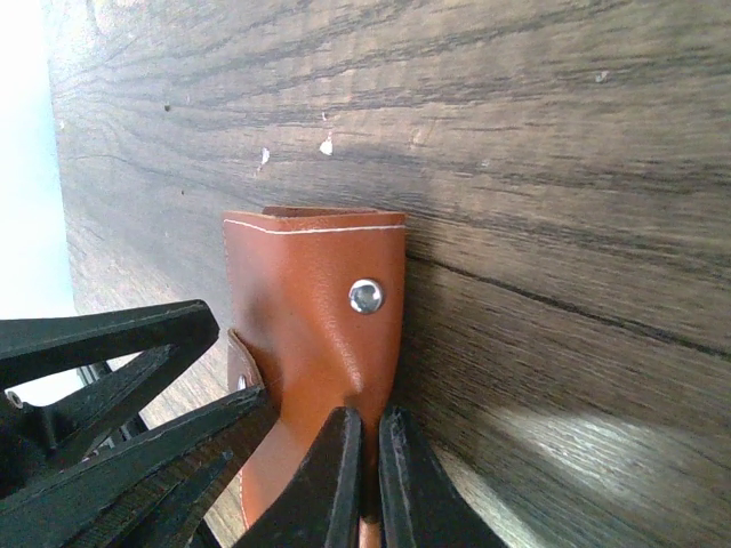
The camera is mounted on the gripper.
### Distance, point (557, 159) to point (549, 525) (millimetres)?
66 millimetres

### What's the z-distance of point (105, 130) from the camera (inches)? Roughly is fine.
12 inches

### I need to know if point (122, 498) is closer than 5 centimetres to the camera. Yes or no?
no

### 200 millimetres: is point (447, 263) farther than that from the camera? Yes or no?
no

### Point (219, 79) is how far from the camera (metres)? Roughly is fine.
0.16 metres

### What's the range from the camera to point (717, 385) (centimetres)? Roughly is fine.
6 centimetres

